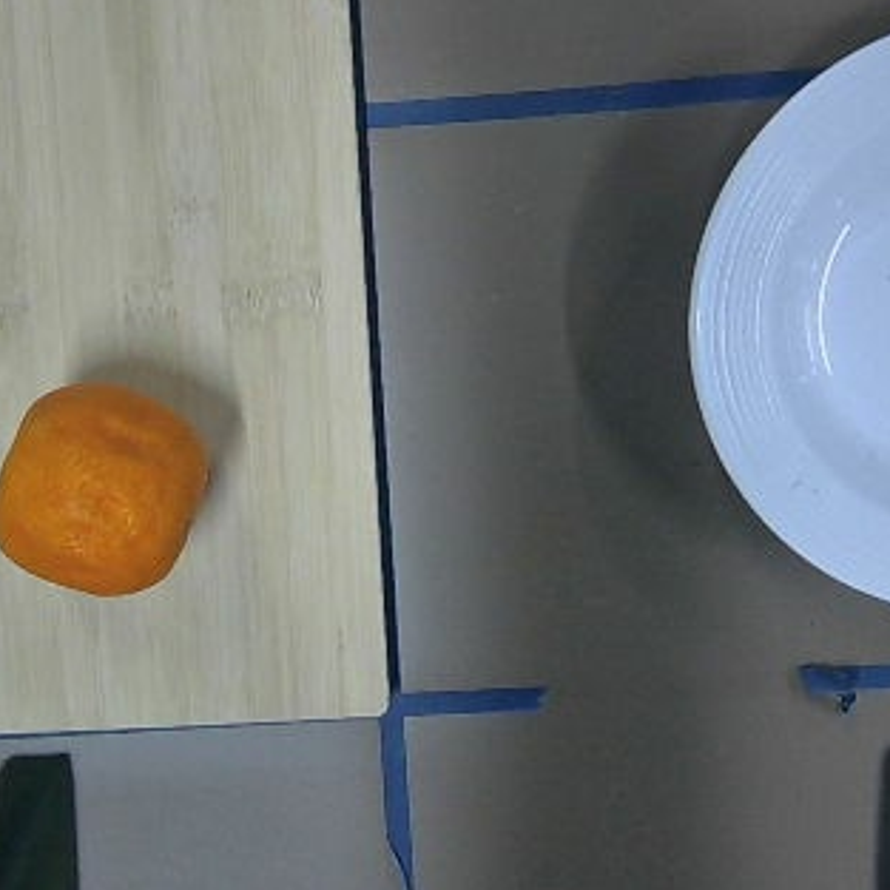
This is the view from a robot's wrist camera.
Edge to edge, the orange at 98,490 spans 2.7 inches.
